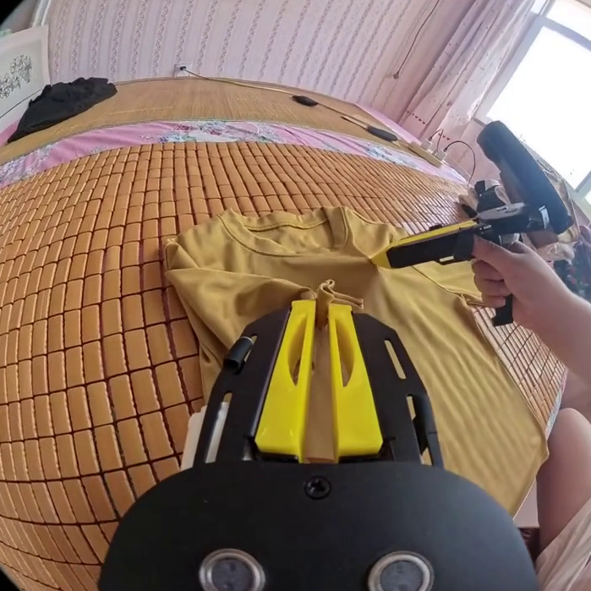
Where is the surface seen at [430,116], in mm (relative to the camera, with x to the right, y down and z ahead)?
(956, -1357, 1285)

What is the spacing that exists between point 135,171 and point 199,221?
19.6cm

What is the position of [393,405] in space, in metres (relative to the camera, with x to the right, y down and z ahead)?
(0.030, 0.035, 0.066)

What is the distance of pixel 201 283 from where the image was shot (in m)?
0.214

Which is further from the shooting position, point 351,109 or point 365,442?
point 351,109

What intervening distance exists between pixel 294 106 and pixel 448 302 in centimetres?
93.5

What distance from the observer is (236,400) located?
0.072 m

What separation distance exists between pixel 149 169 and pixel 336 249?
0.348 metres

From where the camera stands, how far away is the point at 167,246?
226 millimetres

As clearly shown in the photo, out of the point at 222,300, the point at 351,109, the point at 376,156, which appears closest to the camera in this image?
the point at 222,300

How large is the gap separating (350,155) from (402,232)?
32.7cm

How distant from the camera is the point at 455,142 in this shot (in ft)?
4.159

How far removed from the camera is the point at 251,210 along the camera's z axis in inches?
13.02

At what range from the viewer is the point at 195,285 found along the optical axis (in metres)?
0.210

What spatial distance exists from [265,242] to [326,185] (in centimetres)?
22.2

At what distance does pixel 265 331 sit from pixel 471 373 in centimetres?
30.9

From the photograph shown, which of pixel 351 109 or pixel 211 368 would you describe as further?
pixel 351 109

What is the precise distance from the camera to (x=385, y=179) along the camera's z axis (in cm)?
54.5

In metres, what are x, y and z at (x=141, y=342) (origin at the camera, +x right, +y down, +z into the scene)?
(-0.139, 0.041, 0.189)

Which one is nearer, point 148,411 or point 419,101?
point 148,411

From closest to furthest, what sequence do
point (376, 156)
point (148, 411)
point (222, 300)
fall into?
point (148, 411), point (222, 300), point (376, 156)

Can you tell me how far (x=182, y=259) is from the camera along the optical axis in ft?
0.717

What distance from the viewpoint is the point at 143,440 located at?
14.5 cm
